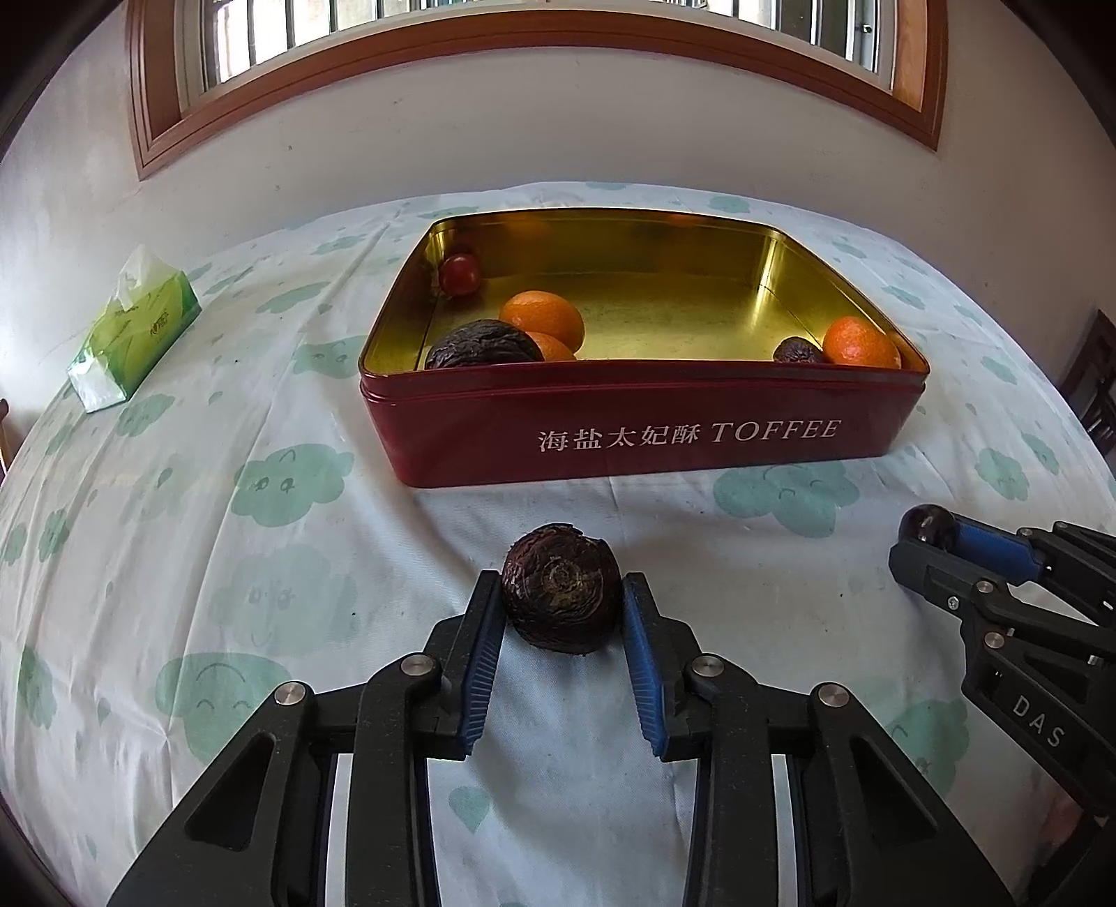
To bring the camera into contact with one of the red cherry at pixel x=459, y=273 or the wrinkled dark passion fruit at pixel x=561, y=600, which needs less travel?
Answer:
the wrinkled dark passion fruit
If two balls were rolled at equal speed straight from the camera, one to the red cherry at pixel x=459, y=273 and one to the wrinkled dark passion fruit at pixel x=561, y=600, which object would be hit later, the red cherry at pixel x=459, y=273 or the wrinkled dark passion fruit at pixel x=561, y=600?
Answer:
the red cherry
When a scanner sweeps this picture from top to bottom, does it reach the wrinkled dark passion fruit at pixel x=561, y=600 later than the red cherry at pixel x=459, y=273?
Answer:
yes
